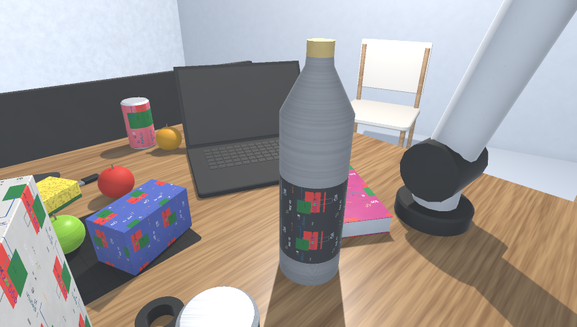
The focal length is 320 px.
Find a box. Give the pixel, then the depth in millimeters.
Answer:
(139,225), 438 millimeters

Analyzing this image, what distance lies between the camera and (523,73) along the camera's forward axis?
1.330 feet

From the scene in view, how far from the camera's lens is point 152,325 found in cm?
38.1

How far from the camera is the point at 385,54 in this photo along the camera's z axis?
200.2cm

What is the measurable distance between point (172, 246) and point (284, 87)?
21.55 inches

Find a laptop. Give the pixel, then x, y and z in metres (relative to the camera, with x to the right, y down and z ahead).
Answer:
(233, 122), at (-0.145, -0.107, 0.845)

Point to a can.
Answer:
[139,122]

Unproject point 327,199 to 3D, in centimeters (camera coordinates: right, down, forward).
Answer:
(4.6, 4.2, 37.6)

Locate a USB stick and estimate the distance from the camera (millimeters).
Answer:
(88, 179), 670 millimeters

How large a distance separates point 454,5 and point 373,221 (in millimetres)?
2518

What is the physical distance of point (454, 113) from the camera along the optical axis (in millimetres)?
470

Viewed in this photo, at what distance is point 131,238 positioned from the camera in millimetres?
429

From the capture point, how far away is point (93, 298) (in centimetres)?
41.4

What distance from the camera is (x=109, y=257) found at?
45.6 cm

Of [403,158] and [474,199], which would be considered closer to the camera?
[403,158]

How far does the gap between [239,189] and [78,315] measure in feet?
1.193

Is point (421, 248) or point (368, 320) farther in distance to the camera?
point (421, 248)

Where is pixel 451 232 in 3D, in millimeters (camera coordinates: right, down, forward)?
(268, 114, 525)

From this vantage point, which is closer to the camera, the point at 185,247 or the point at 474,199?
the point at 185,247

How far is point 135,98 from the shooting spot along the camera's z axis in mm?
817

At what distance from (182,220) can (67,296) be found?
9.16 inches
